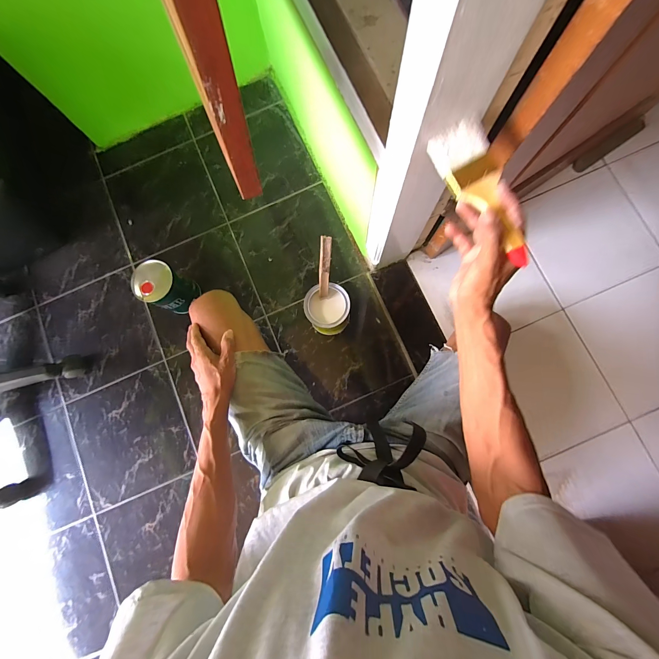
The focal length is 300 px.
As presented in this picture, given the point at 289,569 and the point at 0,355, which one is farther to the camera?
the point at 0,355

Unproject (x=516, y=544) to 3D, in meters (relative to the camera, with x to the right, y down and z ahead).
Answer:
(0.179, 0.206, 0.285)

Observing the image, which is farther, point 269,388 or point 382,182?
point 269,388

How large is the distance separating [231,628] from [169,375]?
2.247ft

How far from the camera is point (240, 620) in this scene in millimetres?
229

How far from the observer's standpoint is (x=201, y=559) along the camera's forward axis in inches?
14.10

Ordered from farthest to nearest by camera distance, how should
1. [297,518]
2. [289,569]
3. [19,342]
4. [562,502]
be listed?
[19,342] > [562,502] > [297,518] > [289,569]

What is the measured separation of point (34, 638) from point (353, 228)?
1415mm

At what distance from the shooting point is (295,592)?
0.246 meters

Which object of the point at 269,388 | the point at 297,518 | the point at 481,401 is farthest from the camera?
the point at 269,388

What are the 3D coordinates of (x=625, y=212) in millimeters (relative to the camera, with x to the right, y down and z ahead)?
(781, -309, 785)

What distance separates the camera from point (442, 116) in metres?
0.333

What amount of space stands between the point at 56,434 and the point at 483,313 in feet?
3.476

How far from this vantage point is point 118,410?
796 mm

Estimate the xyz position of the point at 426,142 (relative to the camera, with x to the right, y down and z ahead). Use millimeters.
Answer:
(116, -223, 356)

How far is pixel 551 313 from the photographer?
74.2 cm

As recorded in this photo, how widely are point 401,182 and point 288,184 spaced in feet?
1.752

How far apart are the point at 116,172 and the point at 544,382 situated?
135.7cm

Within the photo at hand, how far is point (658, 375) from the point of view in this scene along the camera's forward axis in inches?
30.73

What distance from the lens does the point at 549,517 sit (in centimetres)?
28.8

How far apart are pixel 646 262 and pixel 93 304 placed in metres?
1.490

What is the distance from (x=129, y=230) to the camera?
34.17 inches

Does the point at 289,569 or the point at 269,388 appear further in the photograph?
the point at 269,388
